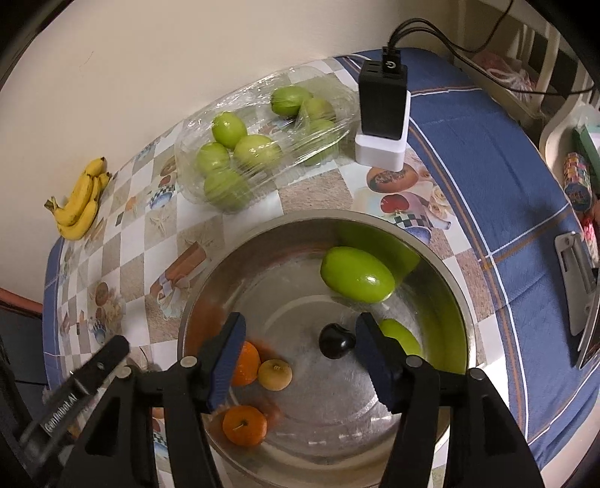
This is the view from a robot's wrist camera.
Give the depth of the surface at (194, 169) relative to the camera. 22.5 centimetres
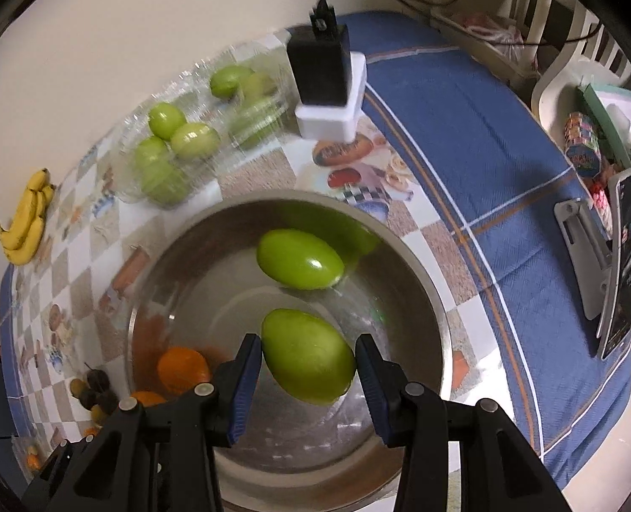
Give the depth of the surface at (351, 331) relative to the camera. 16.9 centimetres
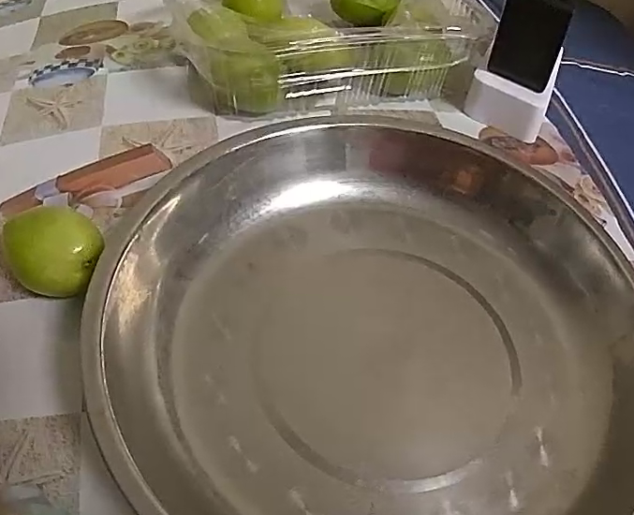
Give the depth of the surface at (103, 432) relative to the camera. 17.0 centimetres
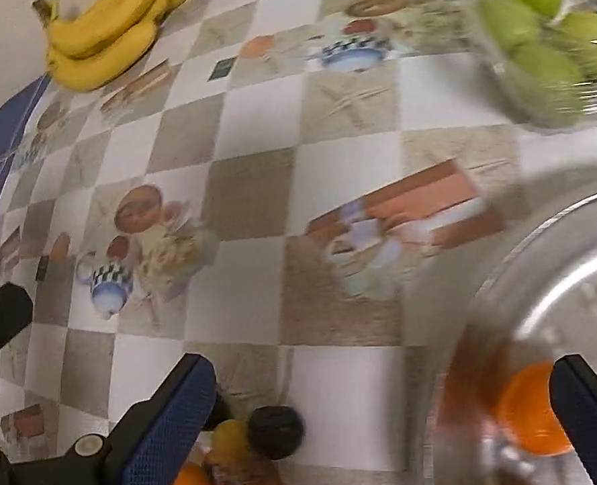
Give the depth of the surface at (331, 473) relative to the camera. 18.1 centimetres
